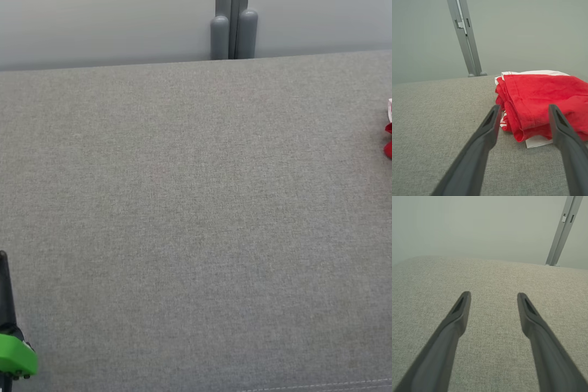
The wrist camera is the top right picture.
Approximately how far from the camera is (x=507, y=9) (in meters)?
0.537

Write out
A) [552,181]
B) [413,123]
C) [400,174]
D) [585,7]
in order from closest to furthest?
[552,181], [400,174], [413,123], [585,7]

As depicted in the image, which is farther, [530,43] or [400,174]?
[530,43]

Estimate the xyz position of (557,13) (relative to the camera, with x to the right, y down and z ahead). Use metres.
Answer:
(0.278, -0.355, 0.507)

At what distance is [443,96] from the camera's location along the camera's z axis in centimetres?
34.4

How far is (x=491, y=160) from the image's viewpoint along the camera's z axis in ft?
0.643

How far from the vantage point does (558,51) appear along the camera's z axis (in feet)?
1.984

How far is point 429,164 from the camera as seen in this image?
0.690 feet

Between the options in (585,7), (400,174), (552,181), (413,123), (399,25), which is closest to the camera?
(552,181)

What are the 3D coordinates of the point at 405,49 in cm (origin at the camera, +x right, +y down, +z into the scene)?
(-35.8, -20.9, 65.1)

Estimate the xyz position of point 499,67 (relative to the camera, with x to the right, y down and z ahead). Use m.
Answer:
(0.052, -0.154, 0.691)

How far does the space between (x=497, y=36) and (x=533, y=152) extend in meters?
0.545

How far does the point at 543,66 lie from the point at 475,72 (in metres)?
0.350

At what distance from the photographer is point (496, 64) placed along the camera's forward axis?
682 millimetres

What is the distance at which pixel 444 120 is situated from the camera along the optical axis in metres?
0.273

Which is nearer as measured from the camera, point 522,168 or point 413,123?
point 522,168

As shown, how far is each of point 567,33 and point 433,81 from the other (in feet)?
1.884

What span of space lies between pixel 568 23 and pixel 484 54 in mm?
401

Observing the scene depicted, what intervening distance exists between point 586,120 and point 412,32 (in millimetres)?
698

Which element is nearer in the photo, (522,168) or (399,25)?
(522,168)

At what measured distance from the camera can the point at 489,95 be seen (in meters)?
0.324

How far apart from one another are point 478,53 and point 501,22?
17.3cm

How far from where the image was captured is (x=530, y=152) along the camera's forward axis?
19.4 centimetres
